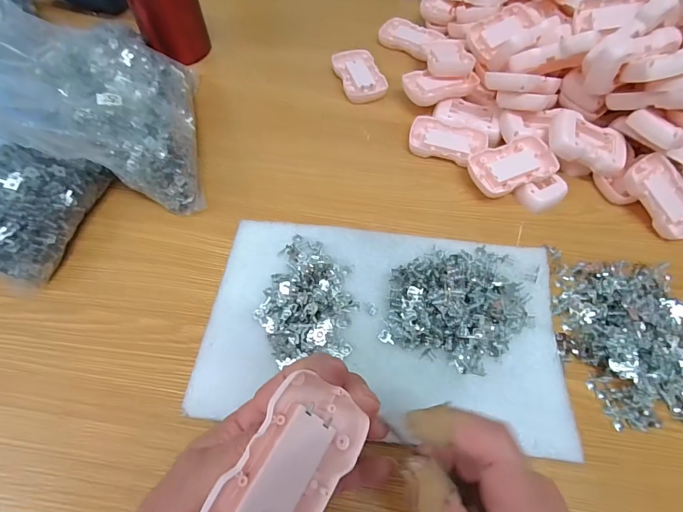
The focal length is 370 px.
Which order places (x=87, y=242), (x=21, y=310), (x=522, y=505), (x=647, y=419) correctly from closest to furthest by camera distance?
(x=522, y=505)
(x=647, y=419)
(x=21, y=310)
(x=87, y=242)

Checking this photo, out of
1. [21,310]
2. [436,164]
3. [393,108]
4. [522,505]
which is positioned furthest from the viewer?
[393,108]

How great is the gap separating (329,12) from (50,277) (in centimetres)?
55.1

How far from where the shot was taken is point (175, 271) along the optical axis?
1.194 ft

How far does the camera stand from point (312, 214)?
39.3 cm

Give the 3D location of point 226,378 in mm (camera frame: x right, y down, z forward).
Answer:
(-93, 100, 304)

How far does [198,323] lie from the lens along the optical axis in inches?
13.32

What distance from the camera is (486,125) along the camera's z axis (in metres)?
0.447

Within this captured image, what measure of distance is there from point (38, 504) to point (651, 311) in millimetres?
511

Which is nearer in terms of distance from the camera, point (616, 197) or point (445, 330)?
point (445, 330)

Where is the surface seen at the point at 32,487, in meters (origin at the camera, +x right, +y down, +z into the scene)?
(-0.224, 0.167, 0.271)

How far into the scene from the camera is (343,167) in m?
0.427

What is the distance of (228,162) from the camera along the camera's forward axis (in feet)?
1.384

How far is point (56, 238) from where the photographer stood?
0.347 metres

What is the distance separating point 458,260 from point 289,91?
1.022 ft

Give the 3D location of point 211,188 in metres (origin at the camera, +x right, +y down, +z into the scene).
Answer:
(-0.139, -0.072, 0.401)

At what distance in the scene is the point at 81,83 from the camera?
1.233 ft

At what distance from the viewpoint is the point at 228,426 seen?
213 millimetres

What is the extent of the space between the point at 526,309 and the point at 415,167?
7.60 inches

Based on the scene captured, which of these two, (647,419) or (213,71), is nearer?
(647,419)

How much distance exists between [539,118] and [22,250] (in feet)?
1.774

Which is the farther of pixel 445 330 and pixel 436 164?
pixel 436 164
